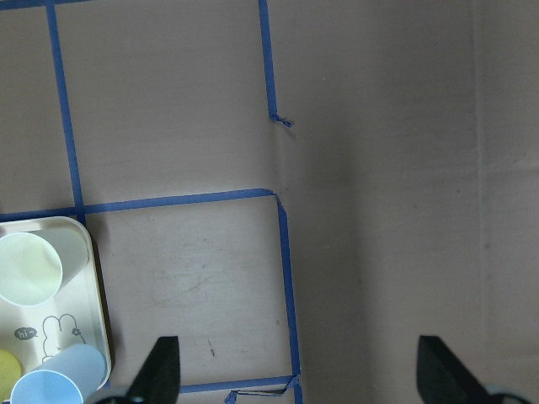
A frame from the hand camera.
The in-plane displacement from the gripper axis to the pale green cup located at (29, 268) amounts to 30.1 cm left and 5.3 cm down.
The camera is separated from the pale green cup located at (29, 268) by 46.2 cm.
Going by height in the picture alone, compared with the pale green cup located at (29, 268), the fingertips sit lower.
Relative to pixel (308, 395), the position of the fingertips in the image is higher.
